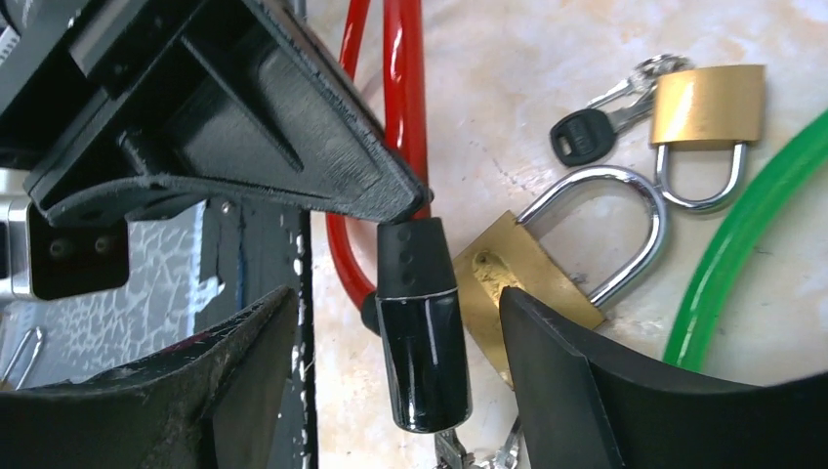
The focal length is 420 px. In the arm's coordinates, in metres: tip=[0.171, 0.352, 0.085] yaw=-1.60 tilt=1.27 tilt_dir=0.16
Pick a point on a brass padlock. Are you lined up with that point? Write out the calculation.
Brass padlock: pixel (504, 261)
Spot straight below the gripper: (469, 317)
Gap right in the image ~ 0.019 m
Gap up in the image ~ 0.024 m
Image right, in the arm's axes = (cos(yaw), sin(yaw)) = (cos(-1.60), sin(-1.60)) = (-0.029, -1.000)
Image up, in the arm's axes = (-sin(yaw), cos(yaw)) = (1.000, -0.029)
Move = gap right * image right + gap up * image up = 0.019 * (-0.029, -1.000) + 0.024 * (1.000, -0.029) = (0.023, -0.020) m
Target = tip + move = (0.171, 0.352) + (0.023, -0.020) = (0.194, 0.332) m
Distance to move = sqrt(0.023**2 + (-0.020)**2) = 0.030 m
Lined up (within 0.02 m)? 0.030 >= 0.02, so no
